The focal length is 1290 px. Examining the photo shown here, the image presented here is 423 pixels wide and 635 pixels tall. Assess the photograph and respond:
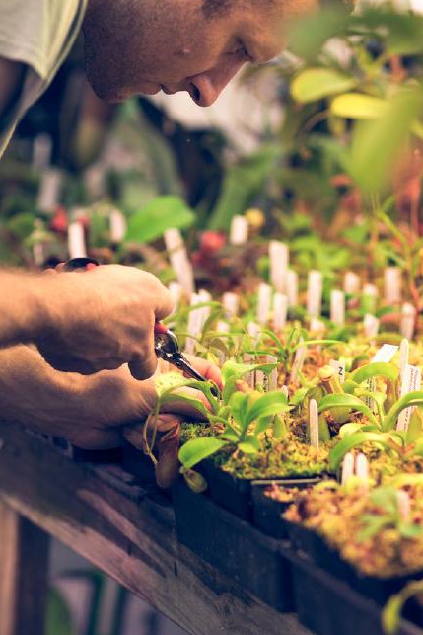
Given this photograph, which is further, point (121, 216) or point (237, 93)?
point (237, 93)

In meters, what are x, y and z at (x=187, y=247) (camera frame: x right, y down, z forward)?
(-0.04, -0.12, 2.26)

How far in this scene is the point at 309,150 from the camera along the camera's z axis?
8.06 feet

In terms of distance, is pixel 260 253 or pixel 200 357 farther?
pixel 260 253

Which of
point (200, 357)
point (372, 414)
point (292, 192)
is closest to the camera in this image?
point (372, 414)

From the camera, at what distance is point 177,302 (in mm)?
1878

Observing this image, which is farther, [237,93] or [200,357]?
[237,93]

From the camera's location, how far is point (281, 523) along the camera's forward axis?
1.16 meters

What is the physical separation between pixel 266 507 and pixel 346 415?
0.83 ft

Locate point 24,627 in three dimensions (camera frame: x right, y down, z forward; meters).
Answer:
(-0.28, 0.46, 1.92)

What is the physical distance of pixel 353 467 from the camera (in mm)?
1211

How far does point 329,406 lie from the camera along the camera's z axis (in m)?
1.35

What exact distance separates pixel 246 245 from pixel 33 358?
78 cm

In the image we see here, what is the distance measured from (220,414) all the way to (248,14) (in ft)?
1.43

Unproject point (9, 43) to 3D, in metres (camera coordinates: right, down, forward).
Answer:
(-0.17, -0.23, 1.06)

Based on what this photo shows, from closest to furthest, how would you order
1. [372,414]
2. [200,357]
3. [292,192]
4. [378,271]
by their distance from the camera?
[372,414], [200,357], [378,271], [292,192]

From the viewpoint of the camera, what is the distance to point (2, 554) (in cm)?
195

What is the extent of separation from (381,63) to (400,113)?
1095 millimetres

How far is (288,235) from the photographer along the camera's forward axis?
2.36 metres

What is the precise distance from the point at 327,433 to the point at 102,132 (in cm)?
146

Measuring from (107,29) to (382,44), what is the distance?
100 centimetres

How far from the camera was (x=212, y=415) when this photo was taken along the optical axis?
4.51 ft

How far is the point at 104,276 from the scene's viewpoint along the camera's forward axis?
132 cm
